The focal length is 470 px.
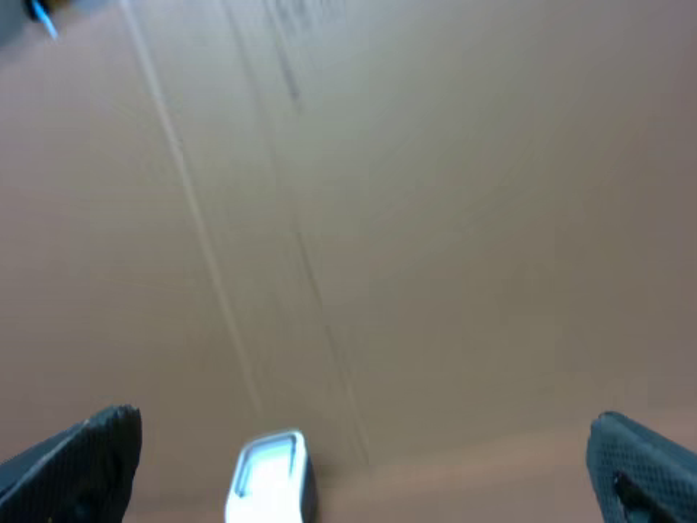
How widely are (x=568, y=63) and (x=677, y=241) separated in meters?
0.26

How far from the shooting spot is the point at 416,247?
624mm

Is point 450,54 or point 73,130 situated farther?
point 73,130

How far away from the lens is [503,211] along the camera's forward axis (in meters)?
0.60

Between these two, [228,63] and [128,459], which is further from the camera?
[228,63]

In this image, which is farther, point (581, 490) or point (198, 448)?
point (198, 448)

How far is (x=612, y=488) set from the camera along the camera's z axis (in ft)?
0.28

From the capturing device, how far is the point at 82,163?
718 millimetres

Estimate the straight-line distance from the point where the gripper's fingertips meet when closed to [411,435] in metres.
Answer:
0.60

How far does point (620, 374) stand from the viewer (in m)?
0.58

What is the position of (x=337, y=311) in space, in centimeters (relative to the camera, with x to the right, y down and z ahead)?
(-1.5, 6.9, 65.7)

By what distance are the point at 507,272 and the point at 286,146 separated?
33.9 cm

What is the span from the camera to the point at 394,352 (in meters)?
0.65

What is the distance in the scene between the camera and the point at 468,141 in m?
0.59

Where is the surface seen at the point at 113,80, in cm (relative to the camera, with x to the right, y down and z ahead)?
(-34.1, -26.3, 69.1)

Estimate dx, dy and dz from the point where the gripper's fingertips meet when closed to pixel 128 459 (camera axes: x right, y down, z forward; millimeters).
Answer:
(-46, 4, -1)

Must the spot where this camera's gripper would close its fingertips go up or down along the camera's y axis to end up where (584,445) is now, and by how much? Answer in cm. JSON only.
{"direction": "down", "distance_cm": 18.0}

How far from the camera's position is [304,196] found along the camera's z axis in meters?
0.65

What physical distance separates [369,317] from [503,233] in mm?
210

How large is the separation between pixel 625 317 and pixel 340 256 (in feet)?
1.22

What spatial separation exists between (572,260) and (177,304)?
1.822 ft

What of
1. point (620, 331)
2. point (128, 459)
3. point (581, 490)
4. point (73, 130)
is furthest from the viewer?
point (73, 130)

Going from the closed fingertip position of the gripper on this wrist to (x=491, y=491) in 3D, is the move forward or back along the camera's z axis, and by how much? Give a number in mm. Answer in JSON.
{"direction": "forward", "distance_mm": 417}

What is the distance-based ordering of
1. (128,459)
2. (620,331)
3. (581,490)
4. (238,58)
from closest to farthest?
(128,459) < (581,490) < (620,331) < (238,58)

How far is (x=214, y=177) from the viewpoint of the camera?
2.210 ft

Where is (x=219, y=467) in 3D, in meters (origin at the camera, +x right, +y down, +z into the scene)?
(-0.196, 0.314, 0.726)

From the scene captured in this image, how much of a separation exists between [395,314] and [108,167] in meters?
0.48
